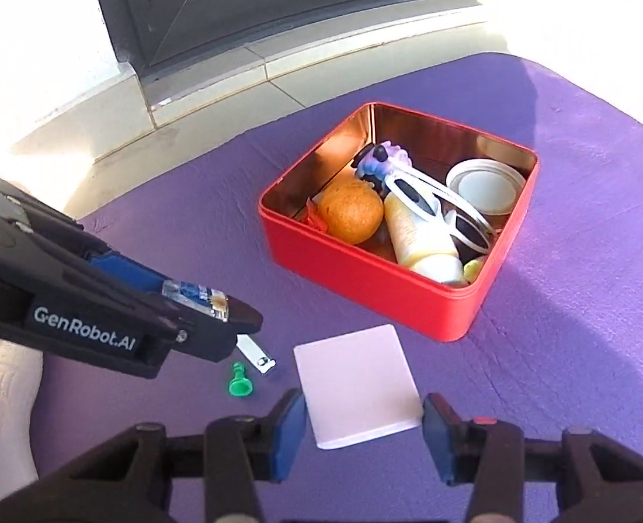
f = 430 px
Estimate the depth separation of the spot at (x=612, y=191) relative to the spot at (x=13, y=246).
(A) 207 mm (B) 301 mm
(B)
Which of the two, the spot at (x=589, y=367) or the spot at (x=125, y=63), is further from the camera?
(A) the spot at (x=589, y=367) (B) the spot at (x=125, y=63)
(B)
Can you tell how far the spot at (x=175, y=429) is from the camera?
(A) 291 mm (B) 33 mm (C) 69 mm (D) 141 mm
(A)
